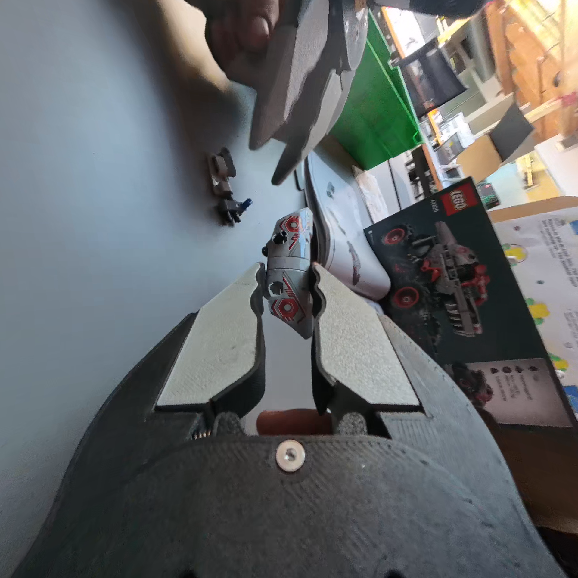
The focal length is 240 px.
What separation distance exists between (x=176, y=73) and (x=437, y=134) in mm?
5771

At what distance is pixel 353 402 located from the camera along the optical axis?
0.214 ft

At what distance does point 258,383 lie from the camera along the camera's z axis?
0.07 meters

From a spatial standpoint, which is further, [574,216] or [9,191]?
[574,216]

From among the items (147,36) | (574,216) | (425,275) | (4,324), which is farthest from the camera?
(574,216)

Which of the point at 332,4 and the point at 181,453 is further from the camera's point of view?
the point at 332,4

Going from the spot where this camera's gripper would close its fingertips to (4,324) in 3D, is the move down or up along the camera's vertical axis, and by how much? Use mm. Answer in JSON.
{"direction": "down", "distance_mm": 28}

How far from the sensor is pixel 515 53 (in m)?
4.99

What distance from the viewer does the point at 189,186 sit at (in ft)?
0.56

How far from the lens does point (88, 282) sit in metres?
0.11

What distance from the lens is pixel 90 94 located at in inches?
5.52

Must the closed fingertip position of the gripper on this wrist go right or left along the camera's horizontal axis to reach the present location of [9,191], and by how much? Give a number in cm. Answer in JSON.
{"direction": "left", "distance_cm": 11.9}

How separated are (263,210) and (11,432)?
0.20 metres

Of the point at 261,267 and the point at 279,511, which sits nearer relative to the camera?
the point at 279,511

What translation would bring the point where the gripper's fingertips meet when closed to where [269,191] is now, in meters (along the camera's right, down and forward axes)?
(-0.019, -0.080, 0.082)

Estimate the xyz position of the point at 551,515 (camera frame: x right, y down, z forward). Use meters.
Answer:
(0.251, 0.217, 0.232)

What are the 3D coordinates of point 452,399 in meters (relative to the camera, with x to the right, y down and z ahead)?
(0.044, 0.030, 0.065)

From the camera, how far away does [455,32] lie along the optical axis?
16.058ft

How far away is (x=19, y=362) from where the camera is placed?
0.300 ft

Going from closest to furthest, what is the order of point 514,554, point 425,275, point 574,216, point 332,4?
point 514,554
point 332,4
point 425,275
point 574,216

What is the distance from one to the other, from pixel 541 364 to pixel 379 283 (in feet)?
0.51

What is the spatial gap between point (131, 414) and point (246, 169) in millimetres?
213

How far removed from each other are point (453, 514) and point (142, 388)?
2.92 inches

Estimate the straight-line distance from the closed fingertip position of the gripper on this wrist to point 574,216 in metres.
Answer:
0.47

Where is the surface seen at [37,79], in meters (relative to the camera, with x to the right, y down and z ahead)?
(-0.128, -0.107, 0.124)

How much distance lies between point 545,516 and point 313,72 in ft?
1.48

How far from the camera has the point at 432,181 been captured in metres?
1.92
